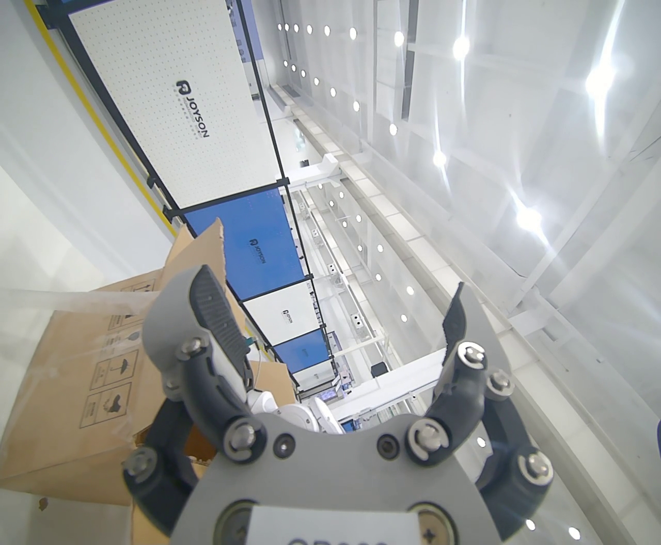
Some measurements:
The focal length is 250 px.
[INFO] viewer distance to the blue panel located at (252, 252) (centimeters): 301
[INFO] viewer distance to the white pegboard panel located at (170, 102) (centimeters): 177
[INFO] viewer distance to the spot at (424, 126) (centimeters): 525
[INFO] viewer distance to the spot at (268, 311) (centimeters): 394
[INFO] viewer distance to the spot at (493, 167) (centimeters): 422
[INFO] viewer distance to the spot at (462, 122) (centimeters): 442
